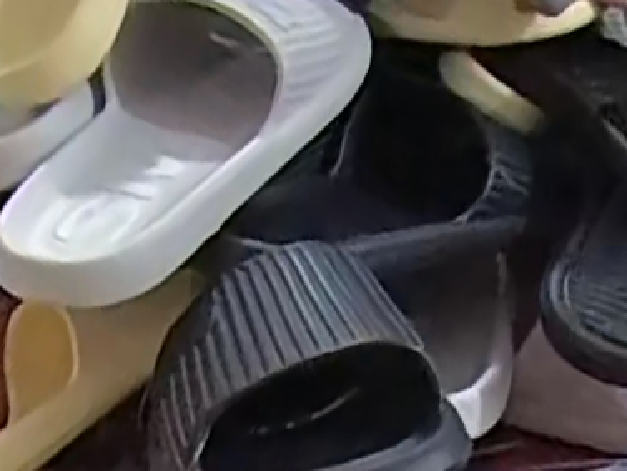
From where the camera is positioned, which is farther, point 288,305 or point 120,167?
point 120,167

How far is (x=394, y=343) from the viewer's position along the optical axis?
0.398 meters

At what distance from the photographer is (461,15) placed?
64.1 centimetres

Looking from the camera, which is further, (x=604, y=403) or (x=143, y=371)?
(x=604, y=403)

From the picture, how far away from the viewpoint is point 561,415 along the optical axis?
1.825 feet

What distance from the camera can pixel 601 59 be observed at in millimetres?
651

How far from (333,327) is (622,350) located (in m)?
0.146

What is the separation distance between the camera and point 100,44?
0.528m

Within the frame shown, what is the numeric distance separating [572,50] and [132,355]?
12.90 inches

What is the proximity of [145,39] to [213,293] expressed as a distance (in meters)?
0.169

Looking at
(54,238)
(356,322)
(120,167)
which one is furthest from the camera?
(120,167)

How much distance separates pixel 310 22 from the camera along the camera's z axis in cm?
52.7

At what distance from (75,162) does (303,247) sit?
0.380ft

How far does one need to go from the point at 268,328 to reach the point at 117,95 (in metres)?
0.170

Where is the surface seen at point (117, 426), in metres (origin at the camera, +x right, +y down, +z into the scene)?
(-0.101, 0.099, 0.568)

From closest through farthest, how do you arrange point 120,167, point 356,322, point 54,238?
point 356,322
point 54,238
point 120,167

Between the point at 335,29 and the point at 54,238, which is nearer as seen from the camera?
the point at 54,238

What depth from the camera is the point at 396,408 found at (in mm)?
387

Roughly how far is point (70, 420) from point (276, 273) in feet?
0.411

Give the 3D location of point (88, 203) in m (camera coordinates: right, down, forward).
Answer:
(-0.098, -0.014, 0.480)

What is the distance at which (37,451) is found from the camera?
0.496 meters

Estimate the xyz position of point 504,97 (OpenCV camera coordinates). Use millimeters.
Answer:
(107, -77, 608)

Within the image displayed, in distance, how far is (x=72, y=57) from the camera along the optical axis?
0.528 metres
